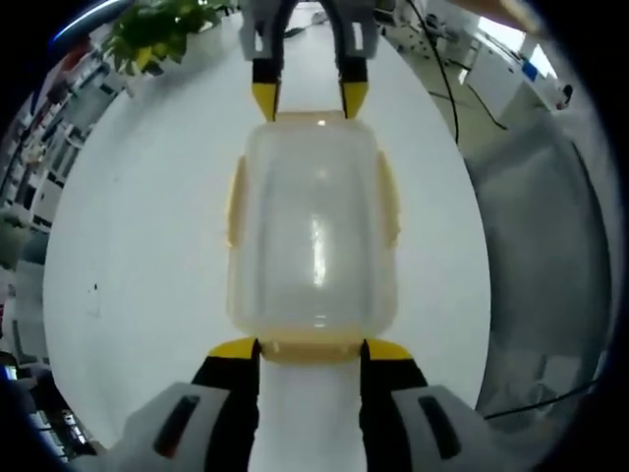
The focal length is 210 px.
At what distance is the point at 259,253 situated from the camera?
0.183m

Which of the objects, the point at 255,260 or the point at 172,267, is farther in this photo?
the point at 172,267

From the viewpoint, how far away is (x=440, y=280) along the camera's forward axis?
186 millimetres

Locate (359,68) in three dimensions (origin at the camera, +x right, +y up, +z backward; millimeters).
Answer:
(38, 139, -116)

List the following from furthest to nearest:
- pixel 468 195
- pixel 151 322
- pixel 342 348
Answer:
pixel 468 195 > pixel 151 322 > pixel 342 348

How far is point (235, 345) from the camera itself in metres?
0.095

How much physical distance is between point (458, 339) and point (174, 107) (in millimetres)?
620

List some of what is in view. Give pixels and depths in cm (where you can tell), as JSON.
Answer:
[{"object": "white table", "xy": [138, 246], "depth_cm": 21.8}, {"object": "green plant", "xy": [163, 29]}, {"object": "clear plastic container", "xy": [313, 226]}, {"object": "end latch", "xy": [313, 345], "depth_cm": 10.7}]

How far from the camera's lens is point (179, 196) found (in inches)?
9.12

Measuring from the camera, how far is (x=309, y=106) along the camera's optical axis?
25.9 cm

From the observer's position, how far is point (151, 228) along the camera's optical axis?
0.223 m

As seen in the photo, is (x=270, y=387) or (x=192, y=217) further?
(x=192, y=217)

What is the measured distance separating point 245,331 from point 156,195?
0.232 meters

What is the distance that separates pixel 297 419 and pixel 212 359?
5.95 inches

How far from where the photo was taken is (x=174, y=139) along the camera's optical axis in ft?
0.875

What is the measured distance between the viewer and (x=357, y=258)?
168 millimetres

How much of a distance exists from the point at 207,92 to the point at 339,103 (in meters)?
0.273

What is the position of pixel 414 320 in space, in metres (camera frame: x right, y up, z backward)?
(0.103, -0.076, -0.178)
